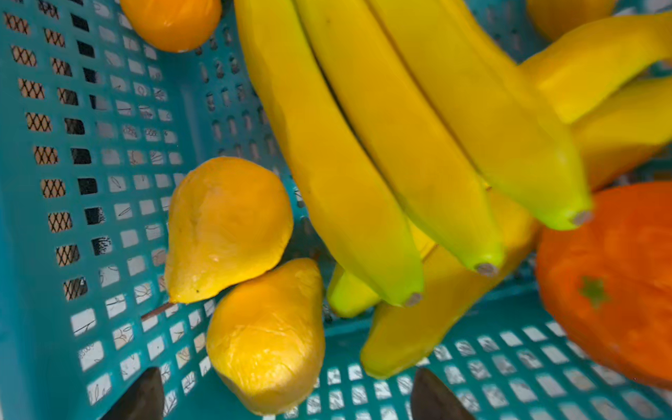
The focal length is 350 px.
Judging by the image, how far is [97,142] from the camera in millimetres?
128

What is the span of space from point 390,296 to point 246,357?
0.060 m

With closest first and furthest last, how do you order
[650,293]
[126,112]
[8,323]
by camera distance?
[8,323] < [650,293] < [126,112]

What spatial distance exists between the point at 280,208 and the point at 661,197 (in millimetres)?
128

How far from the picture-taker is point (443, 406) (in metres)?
0.083

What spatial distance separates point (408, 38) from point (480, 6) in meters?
0.065

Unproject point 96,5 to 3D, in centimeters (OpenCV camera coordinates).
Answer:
(-10.9, -8.7, 14.0)

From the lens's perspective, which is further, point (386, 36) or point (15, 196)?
point (386, 36)

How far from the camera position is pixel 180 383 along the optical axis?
14.8 cm

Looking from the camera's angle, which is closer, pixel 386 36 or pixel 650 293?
pixel 650 293

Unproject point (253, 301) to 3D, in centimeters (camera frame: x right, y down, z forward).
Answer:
(-3.5, 3.5, 14.4)

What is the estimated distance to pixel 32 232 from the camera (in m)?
0.099

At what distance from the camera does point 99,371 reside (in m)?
0.112

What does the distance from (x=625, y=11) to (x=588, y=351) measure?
0.121 m

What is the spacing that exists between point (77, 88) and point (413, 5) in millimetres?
139

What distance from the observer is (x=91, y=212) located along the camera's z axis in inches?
4.83

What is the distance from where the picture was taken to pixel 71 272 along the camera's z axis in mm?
109

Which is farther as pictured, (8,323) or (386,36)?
(386,36)

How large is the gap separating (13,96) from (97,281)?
65 mm

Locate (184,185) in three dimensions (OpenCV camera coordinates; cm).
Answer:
(-6.4, -1.0, 14.0)

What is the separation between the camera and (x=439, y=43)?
0.456 feet

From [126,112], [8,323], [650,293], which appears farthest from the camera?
[126,112]

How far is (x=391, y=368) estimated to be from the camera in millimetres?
157
